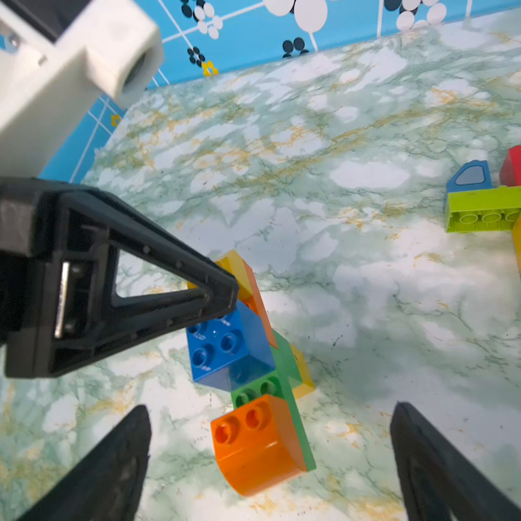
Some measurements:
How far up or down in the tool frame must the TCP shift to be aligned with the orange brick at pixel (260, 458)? Move 4.2 centimetres down.
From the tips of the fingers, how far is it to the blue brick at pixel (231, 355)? Something like 4.6 centimetres.
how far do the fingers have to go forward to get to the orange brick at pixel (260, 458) Estimated 1.3 centimetres.
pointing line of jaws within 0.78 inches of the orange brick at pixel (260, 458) No.
